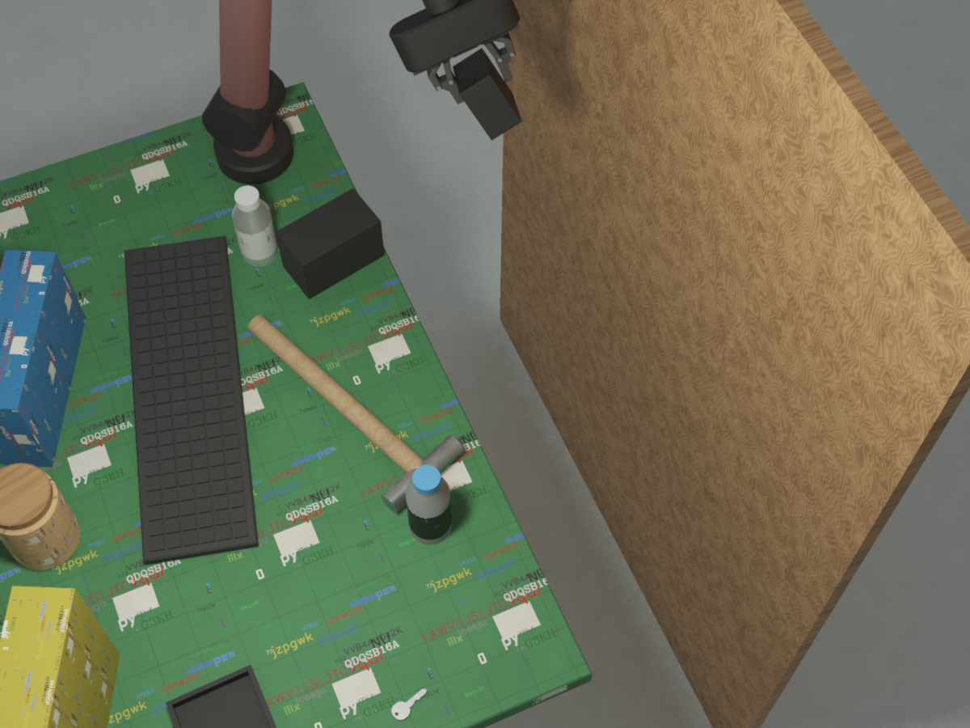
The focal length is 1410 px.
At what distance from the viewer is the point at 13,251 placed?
1.652 meters

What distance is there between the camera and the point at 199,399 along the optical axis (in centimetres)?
170.2

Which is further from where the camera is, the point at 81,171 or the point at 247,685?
the point at 81,171

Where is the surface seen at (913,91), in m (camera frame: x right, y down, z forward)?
(0.931, -0.592, 3.069)

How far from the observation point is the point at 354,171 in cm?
295.9

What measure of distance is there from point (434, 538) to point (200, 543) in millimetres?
268

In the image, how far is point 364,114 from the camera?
3035 mm

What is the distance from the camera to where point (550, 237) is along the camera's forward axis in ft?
7.351

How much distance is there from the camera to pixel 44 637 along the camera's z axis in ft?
4.469

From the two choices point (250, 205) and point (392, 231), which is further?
point (392, 231)

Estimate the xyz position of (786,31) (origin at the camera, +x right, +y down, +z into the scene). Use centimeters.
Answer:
(27.5, -30.2, 128.7)

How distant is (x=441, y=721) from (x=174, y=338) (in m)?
0.579

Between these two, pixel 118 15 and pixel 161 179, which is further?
pixel 118 15

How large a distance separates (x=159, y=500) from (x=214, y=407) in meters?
0.133

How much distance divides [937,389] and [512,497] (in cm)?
139.0

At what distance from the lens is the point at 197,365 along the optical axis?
1.726 meters

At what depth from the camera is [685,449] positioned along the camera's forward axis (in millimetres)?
1988
